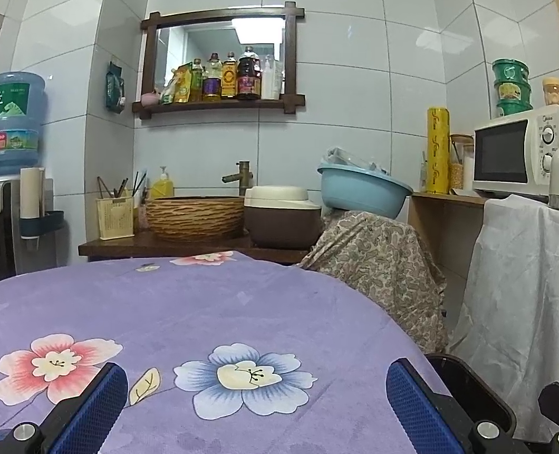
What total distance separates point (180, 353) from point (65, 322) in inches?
7.55

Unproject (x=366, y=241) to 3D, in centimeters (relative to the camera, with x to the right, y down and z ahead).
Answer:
(26.3, 3.9, 95.9)

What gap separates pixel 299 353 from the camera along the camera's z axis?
1.159 ft

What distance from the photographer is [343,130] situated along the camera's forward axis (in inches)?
54.47

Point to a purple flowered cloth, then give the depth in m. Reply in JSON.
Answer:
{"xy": [203, 340], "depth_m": 0.368}

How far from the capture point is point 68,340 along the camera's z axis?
0.323 meters

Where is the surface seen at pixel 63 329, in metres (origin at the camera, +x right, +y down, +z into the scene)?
(-0.290, 0.129, 0.346)

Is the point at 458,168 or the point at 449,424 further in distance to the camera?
the point at 458,168

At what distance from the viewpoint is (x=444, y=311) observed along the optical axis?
1103 mm

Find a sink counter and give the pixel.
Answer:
[185, 248]

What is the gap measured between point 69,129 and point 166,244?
0.602m

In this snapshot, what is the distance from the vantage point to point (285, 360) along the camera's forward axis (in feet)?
1.094

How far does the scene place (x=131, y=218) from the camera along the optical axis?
1157 mm

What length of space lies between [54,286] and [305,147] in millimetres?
1150

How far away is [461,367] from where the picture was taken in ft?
1.916

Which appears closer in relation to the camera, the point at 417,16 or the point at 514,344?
the point at 514,344

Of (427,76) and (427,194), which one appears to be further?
(427,76)

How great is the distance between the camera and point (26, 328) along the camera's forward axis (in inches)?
12.90

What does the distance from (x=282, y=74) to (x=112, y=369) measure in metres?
1.434
